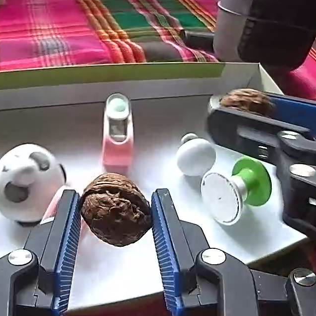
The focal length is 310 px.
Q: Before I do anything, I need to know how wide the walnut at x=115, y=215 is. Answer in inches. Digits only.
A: 0.9
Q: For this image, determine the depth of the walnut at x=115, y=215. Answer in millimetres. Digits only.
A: 106
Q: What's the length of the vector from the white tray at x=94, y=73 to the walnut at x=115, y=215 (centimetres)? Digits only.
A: 12.1
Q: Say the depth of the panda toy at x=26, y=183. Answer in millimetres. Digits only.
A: 153
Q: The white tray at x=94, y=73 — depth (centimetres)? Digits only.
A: 20.7
